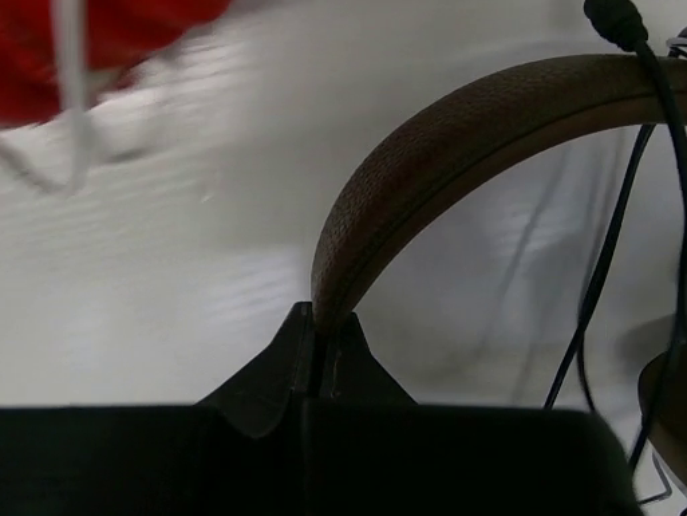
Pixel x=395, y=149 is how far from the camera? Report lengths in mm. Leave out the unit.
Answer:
119
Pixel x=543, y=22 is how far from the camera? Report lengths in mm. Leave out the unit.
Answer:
151
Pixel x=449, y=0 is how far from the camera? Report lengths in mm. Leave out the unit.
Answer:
146
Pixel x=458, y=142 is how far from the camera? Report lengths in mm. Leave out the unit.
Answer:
108
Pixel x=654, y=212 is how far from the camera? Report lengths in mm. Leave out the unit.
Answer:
181
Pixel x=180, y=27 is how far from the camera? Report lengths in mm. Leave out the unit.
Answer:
107
